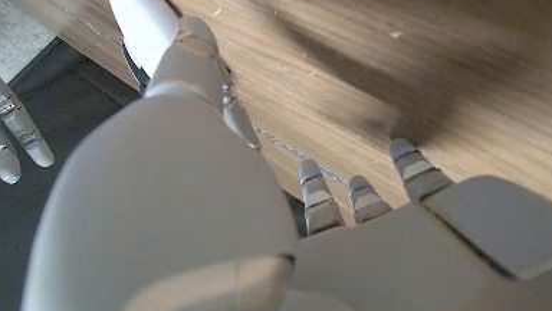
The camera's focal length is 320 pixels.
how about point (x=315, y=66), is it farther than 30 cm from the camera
no
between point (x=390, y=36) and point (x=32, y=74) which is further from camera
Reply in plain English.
Between point (x=390, y=36) and point (x=32, y=74), the object deeper in the scene is point (x=32, y=74).
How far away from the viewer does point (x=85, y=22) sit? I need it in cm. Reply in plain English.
The depth of point (x=85, y=22) is 50.3 cm.
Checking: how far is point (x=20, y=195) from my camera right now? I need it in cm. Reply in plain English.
The distance from the camera to point (x=20, y=195) is 73.5 cm.
